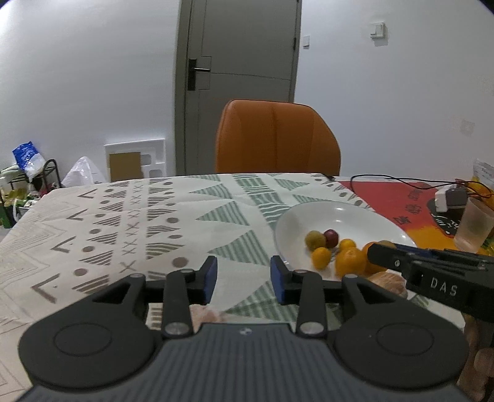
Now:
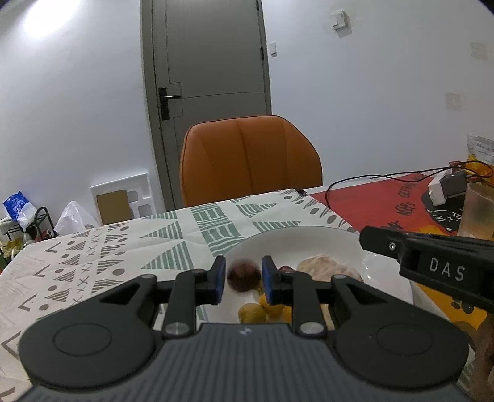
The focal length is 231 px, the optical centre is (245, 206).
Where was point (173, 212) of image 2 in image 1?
[216, 176]
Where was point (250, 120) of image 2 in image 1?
[283, 105]
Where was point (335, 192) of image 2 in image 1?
[357, 183]
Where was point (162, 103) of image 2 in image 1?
[190, 74]
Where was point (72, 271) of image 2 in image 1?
[117, 216]
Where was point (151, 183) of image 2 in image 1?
[166, 149]
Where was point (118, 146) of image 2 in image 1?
[139, 108]
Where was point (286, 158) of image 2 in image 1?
[311, 146]
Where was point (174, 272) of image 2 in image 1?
[231, 225]
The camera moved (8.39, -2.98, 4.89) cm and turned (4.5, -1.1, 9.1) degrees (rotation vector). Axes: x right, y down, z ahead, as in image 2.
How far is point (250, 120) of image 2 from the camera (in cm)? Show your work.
Same point in image 1: (283, 105)
Lens distortion: too large to triangulate
Estimated depth ~ 76.3 cm
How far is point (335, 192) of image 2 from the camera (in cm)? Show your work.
Same point in image 1: (357, 183)
Lens distortion: too large to triangulate
Estimated depth ~ 49.8 cm
